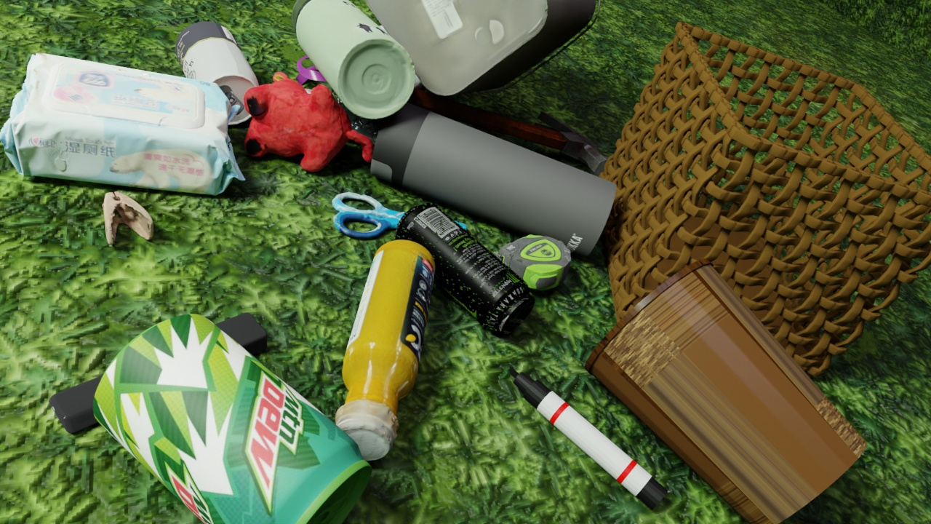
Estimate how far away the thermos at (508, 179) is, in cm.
68.3
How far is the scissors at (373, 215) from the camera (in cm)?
64.7
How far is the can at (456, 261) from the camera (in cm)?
58.5
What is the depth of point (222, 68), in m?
0.661
